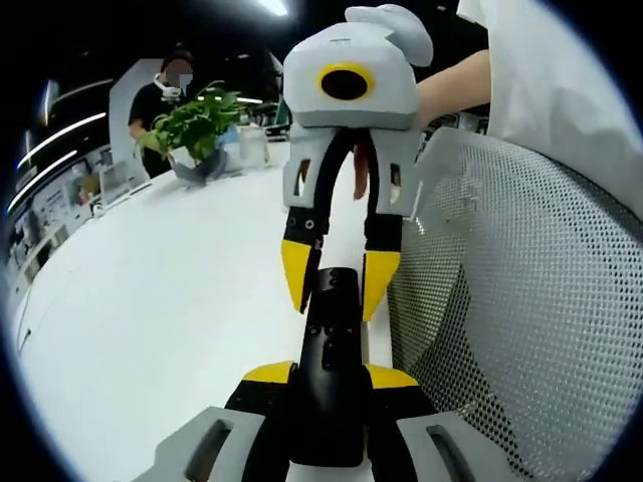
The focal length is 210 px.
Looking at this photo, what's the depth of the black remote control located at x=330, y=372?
Approximately 10.4 centimeters

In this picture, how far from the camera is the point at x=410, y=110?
Approximately 9.0 centimeters

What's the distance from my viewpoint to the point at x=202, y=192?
Approximately 43.5 centimeters

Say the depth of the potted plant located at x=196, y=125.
Approximately 42.5 centimeters

